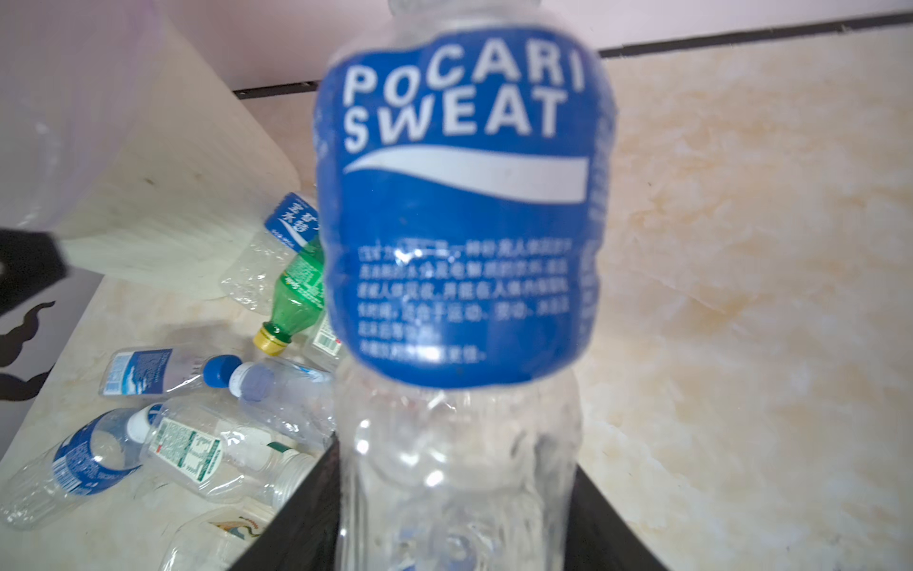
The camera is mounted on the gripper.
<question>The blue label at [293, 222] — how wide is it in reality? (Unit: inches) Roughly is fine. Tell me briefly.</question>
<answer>Just about 2 inches.</answer>
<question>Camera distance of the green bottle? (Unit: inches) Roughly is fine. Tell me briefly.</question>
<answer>Maybe 12 inches.</answer>
